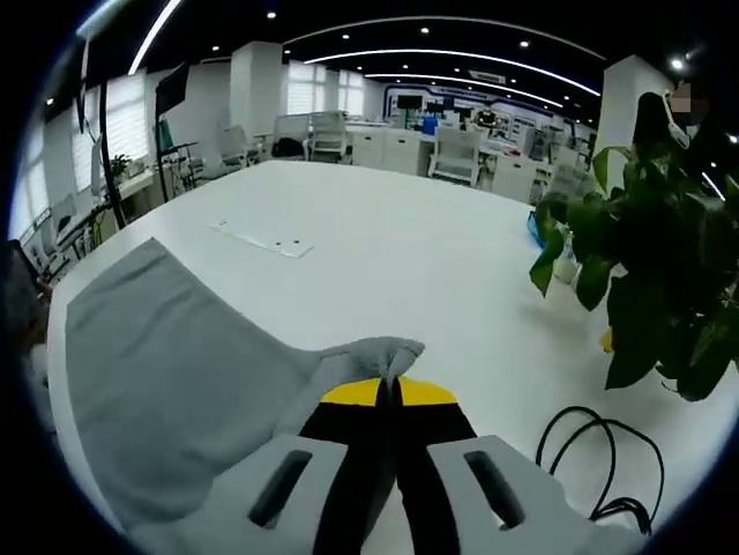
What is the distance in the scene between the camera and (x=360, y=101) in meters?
5.79

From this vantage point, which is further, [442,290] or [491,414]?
[442,290]

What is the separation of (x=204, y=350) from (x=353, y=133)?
9.569ft

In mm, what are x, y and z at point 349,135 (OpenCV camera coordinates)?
(-390, -1614, 2606)

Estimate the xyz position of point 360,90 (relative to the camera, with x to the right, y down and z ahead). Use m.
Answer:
(-0.604, -5.169, 5.642)

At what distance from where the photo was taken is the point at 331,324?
281mm

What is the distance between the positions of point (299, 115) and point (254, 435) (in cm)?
324.4

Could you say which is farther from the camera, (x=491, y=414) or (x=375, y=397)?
(x=491, y=414)

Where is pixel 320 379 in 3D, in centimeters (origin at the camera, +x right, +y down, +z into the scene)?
(-6.0, 10.6, 21.5)

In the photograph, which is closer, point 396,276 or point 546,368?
point 546,368

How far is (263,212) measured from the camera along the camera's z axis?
533 millimetres

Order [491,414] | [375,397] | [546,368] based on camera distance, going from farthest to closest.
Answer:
[546,368]
[491,414]
[375,397]

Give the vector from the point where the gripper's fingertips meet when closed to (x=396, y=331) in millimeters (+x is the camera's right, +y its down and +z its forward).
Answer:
(6, 16, 150)

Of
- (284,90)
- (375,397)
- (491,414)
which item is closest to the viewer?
(375,397)

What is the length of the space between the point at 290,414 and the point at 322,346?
87 mm

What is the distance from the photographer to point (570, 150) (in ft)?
6.76

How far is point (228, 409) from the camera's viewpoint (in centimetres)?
17.5

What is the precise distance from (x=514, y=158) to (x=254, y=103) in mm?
4110

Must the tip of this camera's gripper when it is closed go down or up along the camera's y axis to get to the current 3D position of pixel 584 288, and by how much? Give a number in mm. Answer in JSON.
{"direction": "up", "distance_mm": 37}

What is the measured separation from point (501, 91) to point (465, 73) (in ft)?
3.46

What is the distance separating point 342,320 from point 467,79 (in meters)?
7.10

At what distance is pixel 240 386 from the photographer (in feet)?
0.65

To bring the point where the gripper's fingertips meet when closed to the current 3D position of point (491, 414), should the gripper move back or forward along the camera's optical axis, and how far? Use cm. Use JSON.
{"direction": "forward", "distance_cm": 6.4}

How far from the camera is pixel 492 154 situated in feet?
6.80

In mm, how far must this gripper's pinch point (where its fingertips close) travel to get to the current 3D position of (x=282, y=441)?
83

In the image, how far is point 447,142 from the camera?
2.28 metres

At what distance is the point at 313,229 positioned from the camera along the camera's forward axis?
1.529 ft
